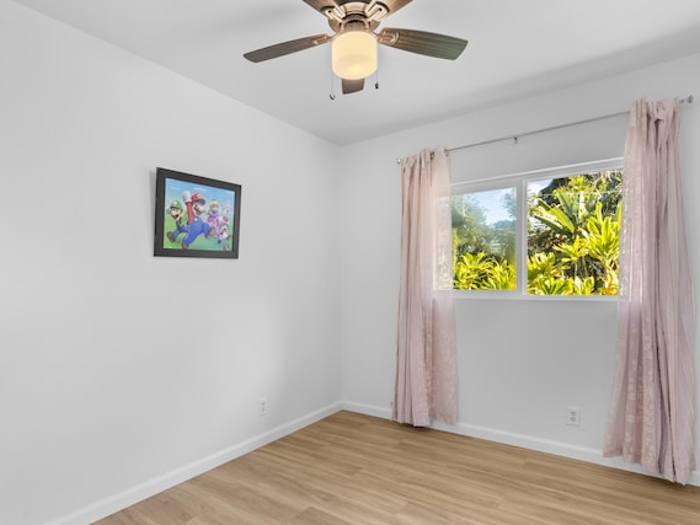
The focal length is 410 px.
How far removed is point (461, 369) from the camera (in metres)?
3.23

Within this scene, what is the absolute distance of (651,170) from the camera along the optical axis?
2448mm

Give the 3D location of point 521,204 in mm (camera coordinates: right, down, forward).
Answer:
(1281, -433, 3071)

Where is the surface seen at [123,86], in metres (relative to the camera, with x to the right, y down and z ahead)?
(-1.27, -0.99, 2.30)

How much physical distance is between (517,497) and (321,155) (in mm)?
3012

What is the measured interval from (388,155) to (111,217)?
2314mm

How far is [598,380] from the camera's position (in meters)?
2.68

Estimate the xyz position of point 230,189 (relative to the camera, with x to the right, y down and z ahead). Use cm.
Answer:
(-83, -50, 284)

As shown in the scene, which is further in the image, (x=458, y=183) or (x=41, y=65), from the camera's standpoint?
(x=458, y=183)

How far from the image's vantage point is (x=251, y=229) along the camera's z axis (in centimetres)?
308

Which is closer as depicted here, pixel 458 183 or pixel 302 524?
pixel 302 524

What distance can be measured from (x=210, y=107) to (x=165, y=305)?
136cm

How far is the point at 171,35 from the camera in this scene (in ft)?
7.08

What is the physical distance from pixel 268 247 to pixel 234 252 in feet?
1.22

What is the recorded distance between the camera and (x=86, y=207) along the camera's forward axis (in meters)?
2.14

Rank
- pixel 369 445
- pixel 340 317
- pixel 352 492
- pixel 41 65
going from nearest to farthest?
pixel 41 65 < pixel 352 492 < pixel 369 445 < pixel 340 317

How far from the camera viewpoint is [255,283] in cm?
310

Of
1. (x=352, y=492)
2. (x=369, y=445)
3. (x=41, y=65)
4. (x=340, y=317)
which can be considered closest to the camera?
(x=41, y=65)

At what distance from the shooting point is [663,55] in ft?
7.95

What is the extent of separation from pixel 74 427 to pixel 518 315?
9.27ft

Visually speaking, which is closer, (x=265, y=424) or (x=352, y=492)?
(x=352, y=492)

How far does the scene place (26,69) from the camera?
1.93m

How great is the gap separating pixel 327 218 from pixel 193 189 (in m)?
1.48
